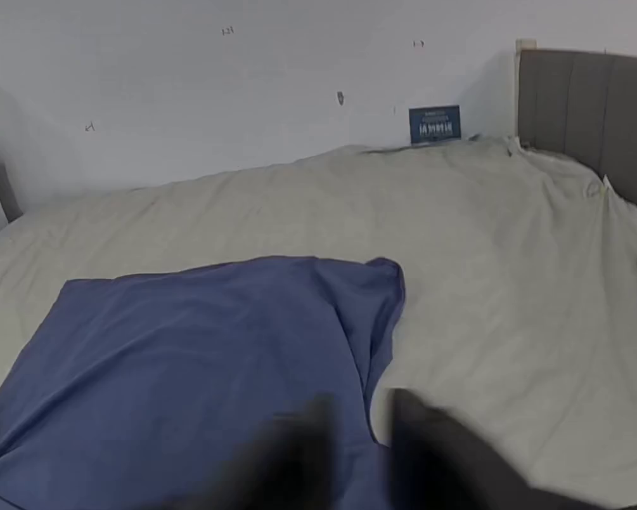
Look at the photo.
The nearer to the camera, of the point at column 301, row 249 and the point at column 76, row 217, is the point at column 301, row 249.
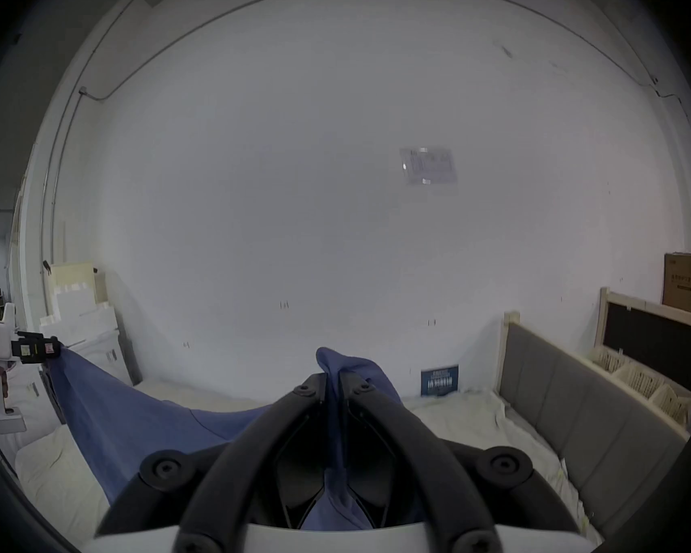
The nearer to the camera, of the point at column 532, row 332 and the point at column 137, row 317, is the point at column 532, row 332.
